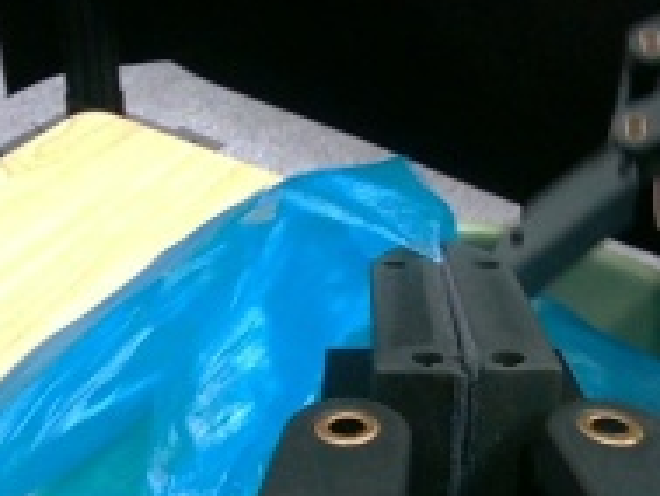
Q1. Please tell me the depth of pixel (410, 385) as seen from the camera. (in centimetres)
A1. Around 7.9 cm

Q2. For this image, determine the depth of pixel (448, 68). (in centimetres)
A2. Around 127.2 cm

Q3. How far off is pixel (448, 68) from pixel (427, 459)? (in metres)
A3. Around 1.249 m

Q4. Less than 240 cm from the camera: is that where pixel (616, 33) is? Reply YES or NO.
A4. YES

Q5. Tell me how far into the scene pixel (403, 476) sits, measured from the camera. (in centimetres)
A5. Around 6.4 cm

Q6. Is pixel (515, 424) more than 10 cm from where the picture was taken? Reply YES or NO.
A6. NO

